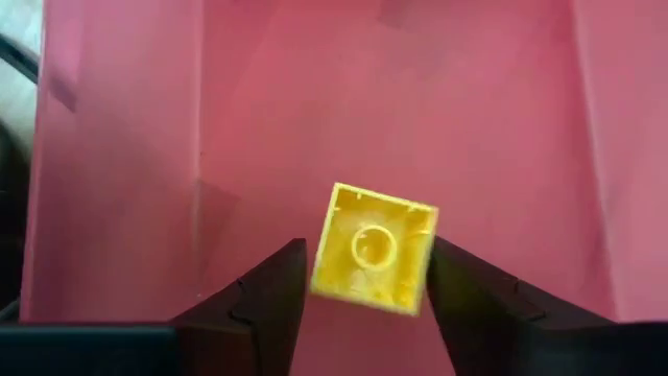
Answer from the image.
Q: Distance from the surface at column 391, row 256 to the surface at column 166, row 225?
1. 17.4 cm 2. 9.4 cm 3. 5.1 cm
A: 2. 9.4 cm
Q: whether the surface at column 377, row 269 is farther from the viewer than the surface at column 227, row 156
1. Yes 2. No
A: 2. No
Q: Next: depth of the surface at column 166, row 225 minus depth of the surface at column 391, row 256.
1. 2.7 cm 2. 4.3 cm
A: 2. 4.3 cm
Q: Judging from the image, how far is the surface at column 190, row 53 from the surface at column 227, row 156?
1. 4.9 cm 2. 2.6 cm 3. 0.7 cm 4. 1.4 cm
A: 1. 4.9 cm
Q: Find the distance between the surface at column 377, row 269 and the surface at column 179, row 153.
1. 18.4 cm 2. 33.6 cm 3. 10.0 cm
A: 3. 10.0 cm
Q: Compute the depth of the surface at column 190, row 53 in camera coordinates.
1. 15.0 cm 2. 8.2 cm 3. 4.5 cm
A: 1. 15.0 cm
Q: Estimate how far from the lens the surface at column 215, row 37 is.
1. 54.2 cm 2. 15.4 cm 3. 28.9 cm
A: 2. 15.4 cm
Q: How far into the scene is the surface at column 179, row 153, counting from the camera?
1. 14.3 cm 2. 4.0 cm 3. 7.6 cm
A: 1. 14.3 cm
